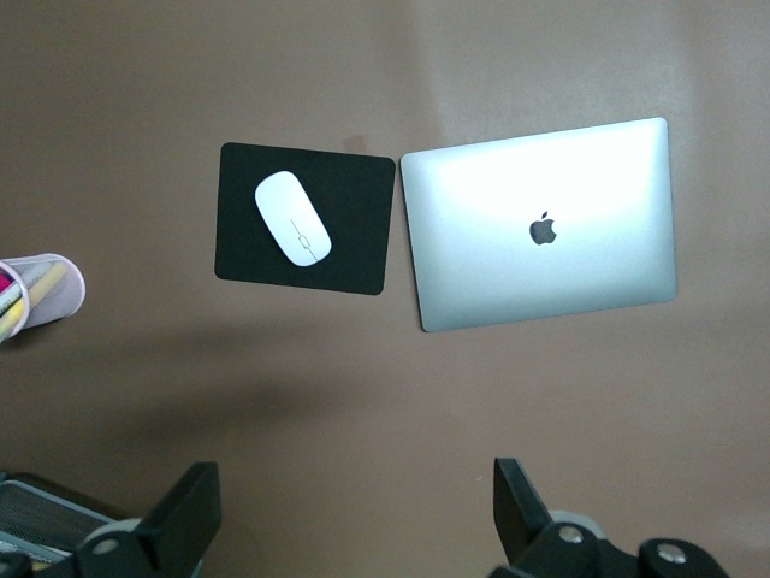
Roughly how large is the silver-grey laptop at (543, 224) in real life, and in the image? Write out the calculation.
Actual size: about 30.2 cm
Opposite edges: (412, 242), (672, 208)
Size in the image = sqrt((672 - 412)^2 + (242 - 208)^2) = 262 px
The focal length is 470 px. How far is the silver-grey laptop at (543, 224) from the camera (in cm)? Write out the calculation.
Distance from the camera = focal length * actual size / size in the image = 470 * 30.2 / 262 = 54.2 cm
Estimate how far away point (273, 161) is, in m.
0.54
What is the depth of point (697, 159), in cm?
52.7
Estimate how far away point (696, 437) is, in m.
0.57
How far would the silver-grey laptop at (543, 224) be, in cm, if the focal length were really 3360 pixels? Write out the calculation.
Distance from the camera = focal length * actual size / size in the image = 3360 * 30.2 / 262 = 387.3 cm
